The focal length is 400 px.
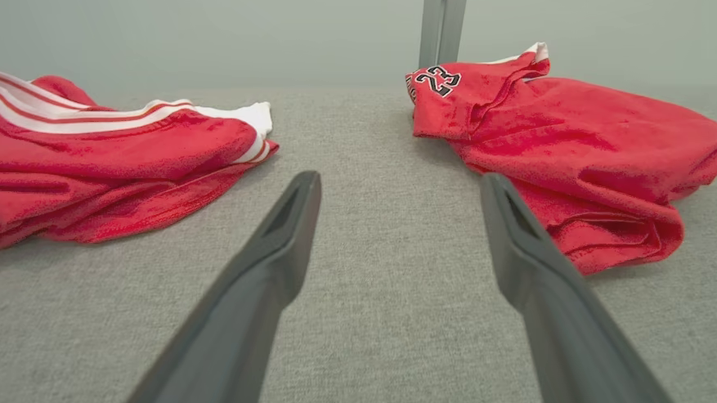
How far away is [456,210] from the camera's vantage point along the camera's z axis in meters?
0.272

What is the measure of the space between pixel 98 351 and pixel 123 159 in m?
0.112

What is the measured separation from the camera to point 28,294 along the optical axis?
229mm

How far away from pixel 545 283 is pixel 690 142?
0.248 meters

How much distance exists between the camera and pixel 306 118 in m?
0.376

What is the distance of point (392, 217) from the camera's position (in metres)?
0.268

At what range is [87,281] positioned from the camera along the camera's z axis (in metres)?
0.234

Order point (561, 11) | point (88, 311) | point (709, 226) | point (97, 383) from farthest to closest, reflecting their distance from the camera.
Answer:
point (561, 11) → point (709, 226) → point (88, 311) → point (97, 383)

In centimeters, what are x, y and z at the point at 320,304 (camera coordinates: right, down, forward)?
(-2.0, 5.4, 22.0)

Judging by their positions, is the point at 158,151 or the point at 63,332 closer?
the point at 63,332

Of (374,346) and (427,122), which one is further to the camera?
(427,122)

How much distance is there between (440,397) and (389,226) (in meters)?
0.106

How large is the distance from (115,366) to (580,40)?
0.868 meters

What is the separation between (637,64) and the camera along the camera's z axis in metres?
0.779

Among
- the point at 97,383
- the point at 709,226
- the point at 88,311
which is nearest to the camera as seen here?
the point at 97,383

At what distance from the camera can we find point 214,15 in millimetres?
673

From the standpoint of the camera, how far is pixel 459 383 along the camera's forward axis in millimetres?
191

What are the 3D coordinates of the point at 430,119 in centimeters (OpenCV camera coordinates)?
(5.5, -6.3, 29.9)

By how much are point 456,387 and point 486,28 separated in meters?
0.693

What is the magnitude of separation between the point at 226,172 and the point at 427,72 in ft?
0.601

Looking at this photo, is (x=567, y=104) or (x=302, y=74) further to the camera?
(x=302, y=74)

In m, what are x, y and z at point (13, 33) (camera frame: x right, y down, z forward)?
(-0.587, -0.284, 0.670)

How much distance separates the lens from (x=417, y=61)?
2.437 feet
